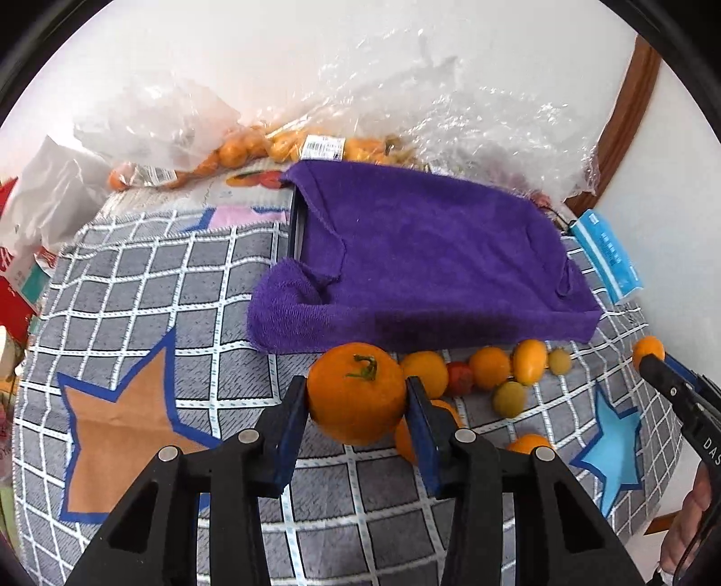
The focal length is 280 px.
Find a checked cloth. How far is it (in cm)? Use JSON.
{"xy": [180, 280], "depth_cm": 19.8}
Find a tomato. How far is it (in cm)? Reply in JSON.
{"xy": [356, 392], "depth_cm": 9.6}
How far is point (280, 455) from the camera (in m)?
0.07
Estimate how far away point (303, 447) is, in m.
0.15
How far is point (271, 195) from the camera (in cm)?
28.0
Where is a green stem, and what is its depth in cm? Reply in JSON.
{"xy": [367, 370], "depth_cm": 10.1}
